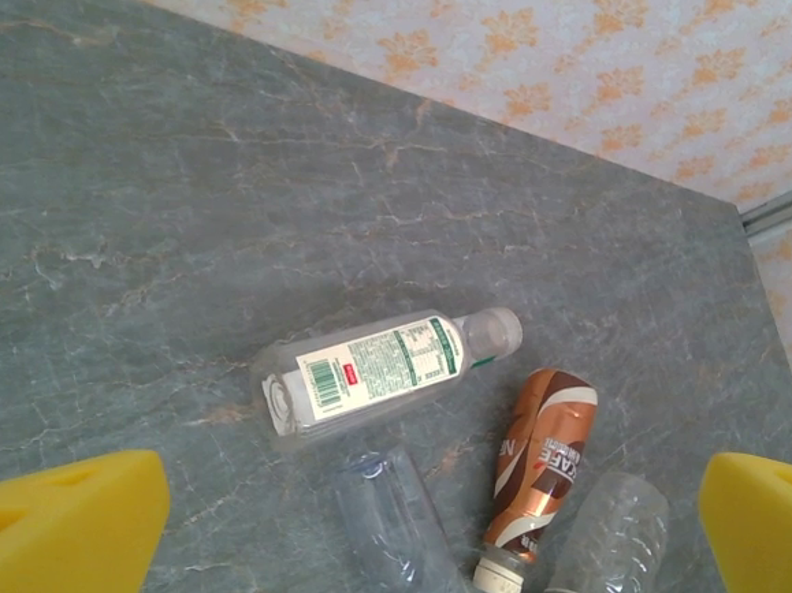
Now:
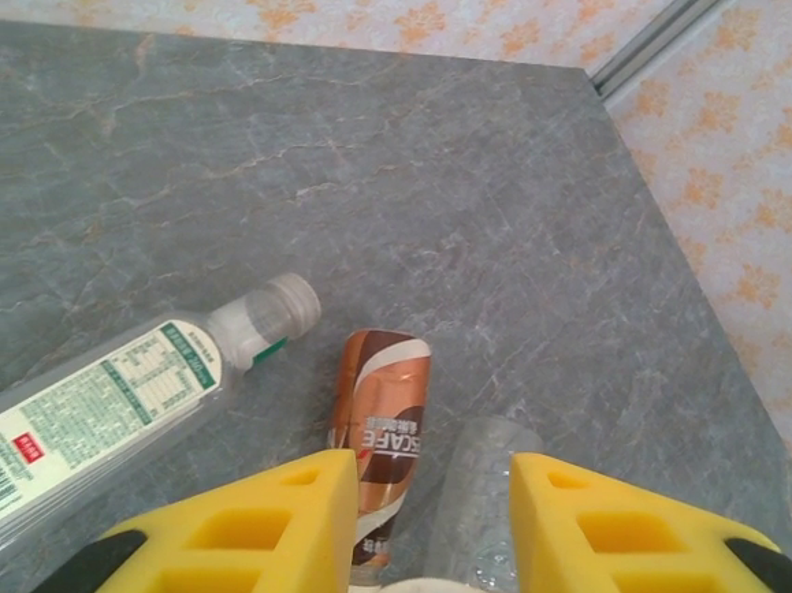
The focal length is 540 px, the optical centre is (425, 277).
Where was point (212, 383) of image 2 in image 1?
[455, 371]
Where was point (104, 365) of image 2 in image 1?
[395, 334]
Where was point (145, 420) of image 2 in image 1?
[414, 382]
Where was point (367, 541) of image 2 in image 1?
[524, 537]
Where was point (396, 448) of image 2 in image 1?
[563, 470]
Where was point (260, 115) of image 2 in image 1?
[489, 179]
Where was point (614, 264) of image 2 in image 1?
[736, 384]
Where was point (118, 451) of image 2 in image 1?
[393, 398]
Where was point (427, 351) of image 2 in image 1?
[595, 401]
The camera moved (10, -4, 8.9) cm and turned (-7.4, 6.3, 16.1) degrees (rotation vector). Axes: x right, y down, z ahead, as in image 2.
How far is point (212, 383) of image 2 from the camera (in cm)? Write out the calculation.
In image 1: (455, 371)
Lens distortion: small
Without the rotation = (455, 371) rotated by (7.4, -6.3, -16.1) degrees = (411, 298)
Parallax in x = 411 - 212 = 199 px
Pixels from centre = 411 - 425 = -14 px
Depth = (focal length * move right - pixels from centre * move ahead) / parallax = (540 * 10 - (-14) * 8.9) / 199 = (5400 - (-124.6)) / 199 = 5524.6 / 199 = 27.8 cm
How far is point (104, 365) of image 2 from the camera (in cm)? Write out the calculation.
In image 1: (395, 334)
Lens distortion: small
Without the rotation = (395, 334) rotated by (7.4, -6.3, -16.1) degrees = (343, 280)
Parallax in x = 343 - 104 = 239 px
Pixels from centre = 343 - 425 = -82 px
Depth = (focal length * move right - pixels from centre * move ahead) / parallax = (540 * 10 - (-82) * 8.9) / 239 = (5400 - (-729.8)) / 239 = 6129.8 / 239 = 25.6 cm
